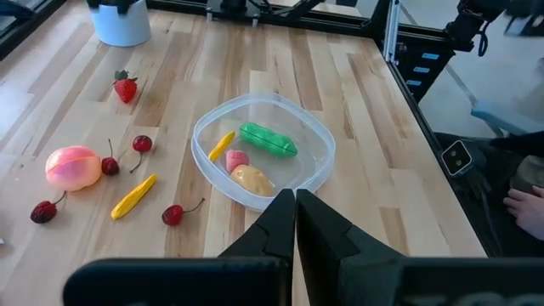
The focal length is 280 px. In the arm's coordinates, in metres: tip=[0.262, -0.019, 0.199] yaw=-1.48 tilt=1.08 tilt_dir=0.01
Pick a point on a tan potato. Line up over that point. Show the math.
Tan potato: at (253, 179)
Where the gripper would land: below the image
Offset right in the image ≈ -0.008 m
Offset up in the image ≈ 0.150 m
Image right, in the arm's axes = (cos(yaw), sin(yaw)) = (cos(-1.48), sin(-1.48)) = (0.091, -0.996)
Image up, in the arm's axes = (-sin(yaw), cos(yaw)) = (0.996, 0.091)
Move = offset right × image right + offset up × image up = -0.008 × (0.091, -0.996) + 0.150 × (0.996, 0.091) = (0.149, 0.022) m
Target = tip + move = (0.262, -0.019) + (0.149, 0.022) = (0.411, 0.003) m
Distance to move = √(0.149² + 0.022²) = 0.151 m
Already lined up (within 0.02 m)? 0.151 ≥ 0.02, so no
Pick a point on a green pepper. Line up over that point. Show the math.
Green pepper: at (268, 139)
Where the gripper would land: below the image
Offset right in the image ≈ 0.008 m
Offset up in the image ≈ 0.219 m
Image right, in the arm's axes = (cos(yaw), sin(yaw)) = (cos(-1.48), sin(-1.48)) = (0.091, -0.996)
Image up, in the arm's axes = (-sin(yaw), cos(yaw)) = (0.996, 0.091)
Move = offset right × image right + offset up × image up = 0.008 × (0.091, -0.996) + 0.219 × (0.996, 0.091) = (0.219, 0.012) m
Target = tip + move = (0.262, -0.019) + (0.219, 0.012) = (0.481, -0.007) m
Distance to move = √(0.219² + 0.012²) = 0.219 m
Already lined up (within 0.02 m)? 0.219 ≥ 0.02, so no
